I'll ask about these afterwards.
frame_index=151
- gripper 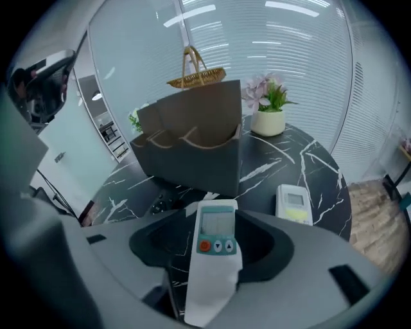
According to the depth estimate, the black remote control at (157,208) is 14.5 centimetres from the camera.
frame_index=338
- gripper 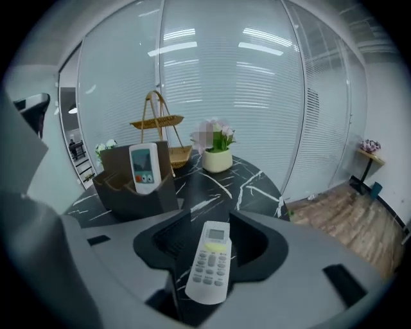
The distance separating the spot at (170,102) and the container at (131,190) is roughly 60.9 centimetres.
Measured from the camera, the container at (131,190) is 14.9 centimetres away.
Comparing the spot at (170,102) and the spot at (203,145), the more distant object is the spot at (170,102).
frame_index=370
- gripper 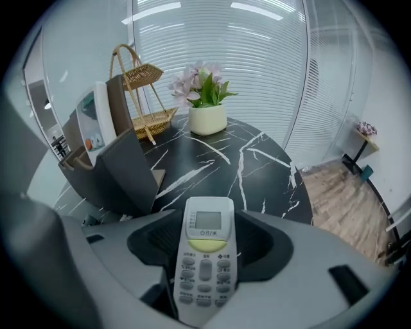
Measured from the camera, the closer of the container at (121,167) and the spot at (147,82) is the container at (121,167).
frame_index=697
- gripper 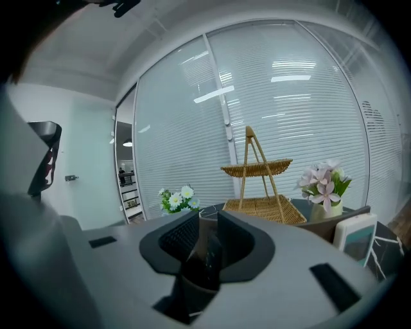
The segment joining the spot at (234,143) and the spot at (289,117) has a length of 35.9 centimetres.
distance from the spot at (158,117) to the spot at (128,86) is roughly 135.2 centimetres
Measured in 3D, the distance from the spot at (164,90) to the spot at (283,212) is 123.6 centimetres.
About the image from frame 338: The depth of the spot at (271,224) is 6.1 centimetres.
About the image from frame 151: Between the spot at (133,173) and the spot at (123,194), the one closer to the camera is the spot at (123,194).
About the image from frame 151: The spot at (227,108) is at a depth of 13.0 centimetres.
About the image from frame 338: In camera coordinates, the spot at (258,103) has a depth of 53.2 centimetres.
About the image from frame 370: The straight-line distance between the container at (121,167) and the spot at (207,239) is 10.8 centimetres.
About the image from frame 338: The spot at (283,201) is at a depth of 19.9 centimetres.
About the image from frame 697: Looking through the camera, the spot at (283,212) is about 26.6 centimetres away.
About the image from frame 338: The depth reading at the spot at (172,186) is 18.4 centimetres.
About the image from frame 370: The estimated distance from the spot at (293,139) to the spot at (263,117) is 47.1 centimetres.
